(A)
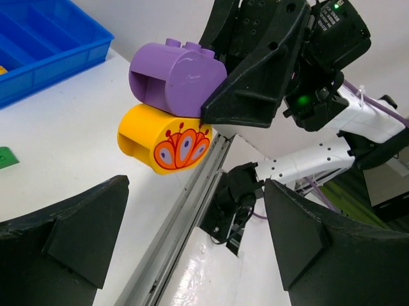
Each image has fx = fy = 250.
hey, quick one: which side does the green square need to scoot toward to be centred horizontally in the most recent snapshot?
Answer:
Right.
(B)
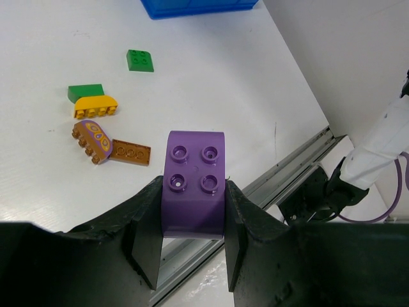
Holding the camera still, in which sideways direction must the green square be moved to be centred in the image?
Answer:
Right.
